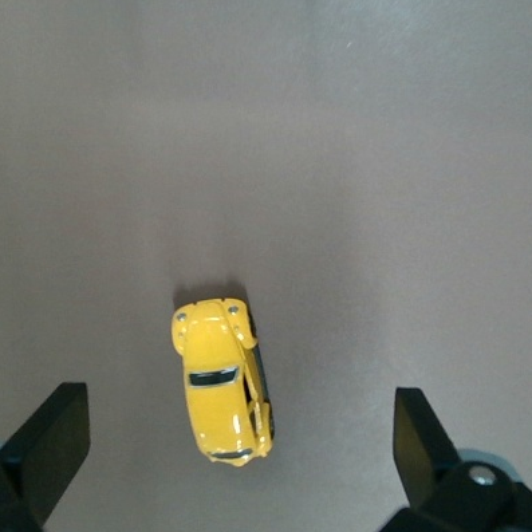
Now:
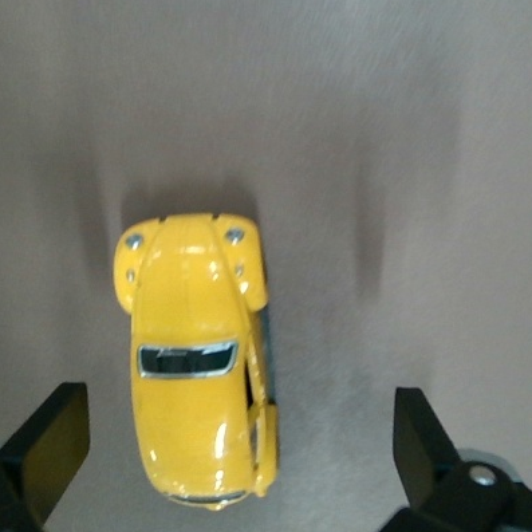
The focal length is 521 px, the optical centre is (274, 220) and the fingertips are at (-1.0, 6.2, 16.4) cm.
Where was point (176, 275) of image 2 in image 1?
[204, 332]
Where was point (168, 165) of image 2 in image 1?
[196, 274]
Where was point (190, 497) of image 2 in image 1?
[221, 449]
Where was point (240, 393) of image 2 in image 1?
[241, 393]
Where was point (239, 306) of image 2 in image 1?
[238, 347]
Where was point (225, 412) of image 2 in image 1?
[235, 405]
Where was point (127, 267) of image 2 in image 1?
[179, 330]
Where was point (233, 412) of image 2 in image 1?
[239, 404]
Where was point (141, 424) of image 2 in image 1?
[192, 414]
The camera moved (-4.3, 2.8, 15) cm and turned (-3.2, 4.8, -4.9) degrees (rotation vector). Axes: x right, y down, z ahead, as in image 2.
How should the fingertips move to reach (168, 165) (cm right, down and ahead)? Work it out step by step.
Match in image 1: (196, 274)
Lens distortion: small
With the camera's turn undone = (196, 274) rotated by (3.2, -4.8, 4.9) degrees = (148, 237)
Shift in y = 237 - 165 = 72 px
Pixels from centre = 237 - 220 = 17 px
Depth = (focal length × move down - pixels from centre × move ahead) / shift = (521 × 2.8 - 17 × 15) / 72 = (1458.8 - 255) / 72 = 1203.8 / 72 = 16.7 cm
Right of the camera = (x - centre x) × depth / focal length = (168 - 274) × 16.7 / 521 = -3.4 cm
Down from the camera = (y - centre y) × depth / focal length = (165 - 220) × 16.7 / 521 = -1.8 cm
From the fingertips = (right, down, depth) - fingertips = (-3.4, -1.8, 16.7) - (-1.0, 6.2, 16.4) = (-2.4, -8.0, 0.3) cm
Would closing now pinch that exact spot? no
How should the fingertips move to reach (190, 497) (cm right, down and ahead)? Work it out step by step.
Match in image 1: (221, 449)
Lens distortion: small
With the camera's turn undone = (221, 449) rotated by (3.2, -4.8, 4.9) degrees = (160, 411)
Shift in y = 411 - 497 = -86 px
Pixels from centre = 411 - 220 = 191 px
Depth = (focal length × move down - pixels from centre × move ahead) / shift = (521 × 2.8 - 191 × 15) / (-86) = (1458.8 - 2865) / (-86) = -1406.2 / (-86) = 16.4 cm
Right of the camera ≈ -2.7 cm
Down from the camera ≈ 8.9 cm
From the fingertips = (right, down, depth) - fingertips = (-2.7, 8.9, 16.4) - (-1.0, 6.2, 16.4) = (-1.7, 2.7, 0.0) cm
Would closing now pinch that exact spot? no
